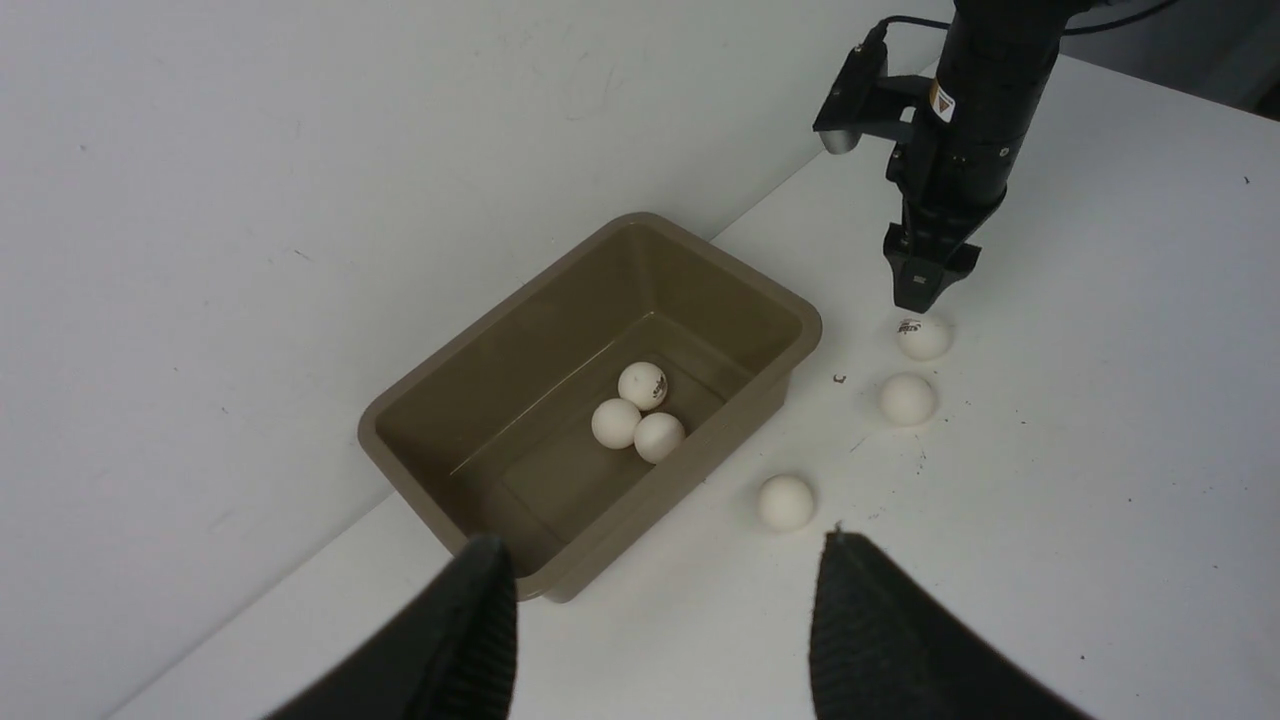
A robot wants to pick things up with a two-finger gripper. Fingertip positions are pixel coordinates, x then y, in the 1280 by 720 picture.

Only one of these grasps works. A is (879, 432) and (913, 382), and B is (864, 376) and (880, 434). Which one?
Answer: A

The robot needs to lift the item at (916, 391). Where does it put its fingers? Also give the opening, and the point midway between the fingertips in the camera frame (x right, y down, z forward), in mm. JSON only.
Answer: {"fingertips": [[905, 452], [914, 370]], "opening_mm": 76, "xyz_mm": [198, 29, 675]}

